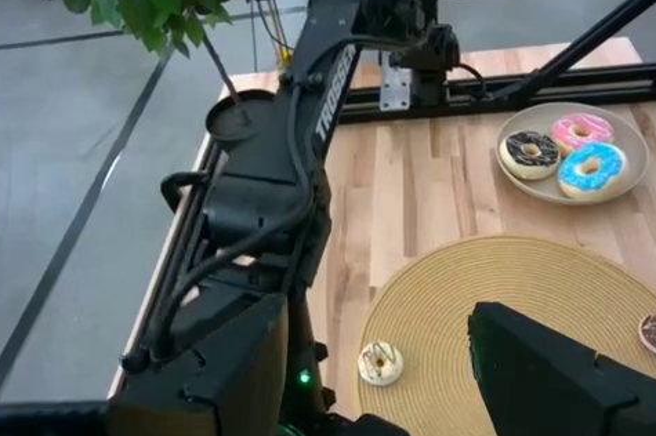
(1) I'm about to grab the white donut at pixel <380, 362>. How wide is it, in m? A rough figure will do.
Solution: 0.05 m.
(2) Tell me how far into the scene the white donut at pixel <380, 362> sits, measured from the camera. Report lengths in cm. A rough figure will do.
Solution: 50 cm.
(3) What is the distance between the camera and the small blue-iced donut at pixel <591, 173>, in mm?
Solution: 573 mm.
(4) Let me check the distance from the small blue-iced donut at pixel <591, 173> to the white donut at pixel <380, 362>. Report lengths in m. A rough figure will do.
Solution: 0.36 m.
